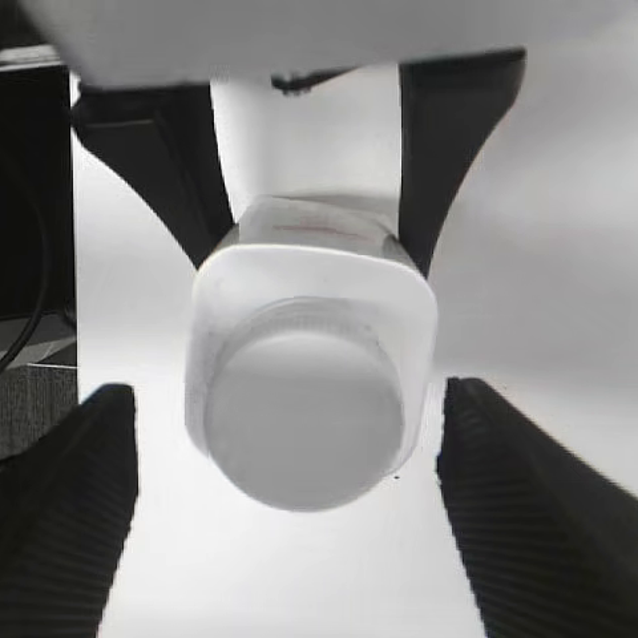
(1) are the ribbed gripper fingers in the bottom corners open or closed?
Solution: they're open, with a wide gap between them.
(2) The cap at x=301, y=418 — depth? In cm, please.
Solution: 12.3
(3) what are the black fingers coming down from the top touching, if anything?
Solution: a white bottle with a white lid
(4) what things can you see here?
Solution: white capped bottle, black gripper fingers, white surface, dark cable
